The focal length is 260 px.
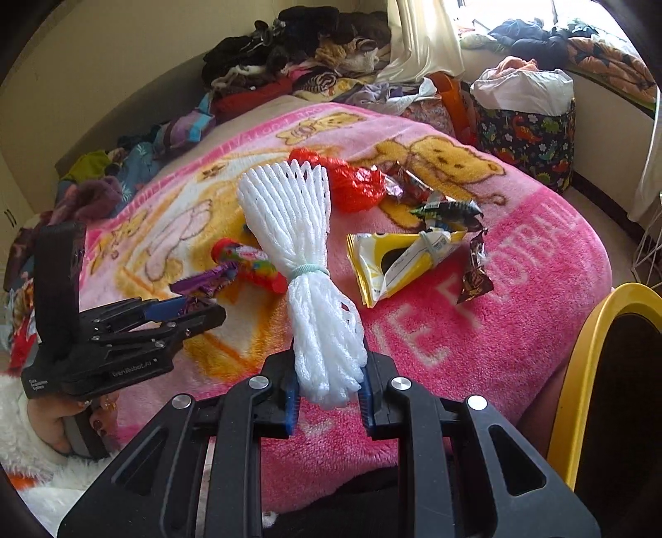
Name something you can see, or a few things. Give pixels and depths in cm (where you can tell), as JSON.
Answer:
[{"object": "yellow-rimmed bin", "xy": [596, 372]}, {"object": "yellow packet", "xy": [406, 260], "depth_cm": 19.6}, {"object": "white foam net", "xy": [306, 257]}]

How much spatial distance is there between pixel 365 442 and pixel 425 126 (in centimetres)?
48.3

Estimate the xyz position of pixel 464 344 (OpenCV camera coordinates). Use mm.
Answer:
(99, 53, 162)

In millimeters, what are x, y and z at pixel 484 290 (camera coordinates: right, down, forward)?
(114, 14, 161)

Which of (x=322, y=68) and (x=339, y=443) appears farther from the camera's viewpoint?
(x=322, y=68)

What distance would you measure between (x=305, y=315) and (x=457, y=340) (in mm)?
127

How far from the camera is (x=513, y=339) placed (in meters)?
0.154

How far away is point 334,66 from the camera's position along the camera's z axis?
1.223 m

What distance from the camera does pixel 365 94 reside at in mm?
1096

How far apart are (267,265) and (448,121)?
147.4cm

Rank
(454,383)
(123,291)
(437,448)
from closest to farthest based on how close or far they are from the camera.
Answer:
(437,448) → (454,383) → (123,291)

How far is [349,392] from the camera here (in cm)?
8.0

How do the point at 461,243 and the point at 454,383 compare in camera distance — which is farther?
the point at 461,243

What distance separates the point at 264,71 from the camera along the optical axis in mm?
1199

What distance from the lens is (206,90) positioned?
121.0 cm

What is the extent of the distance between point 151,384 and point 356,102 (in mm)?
1492

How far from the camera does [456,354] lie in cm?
15.9

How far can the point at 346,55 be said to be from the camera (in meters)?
1.164
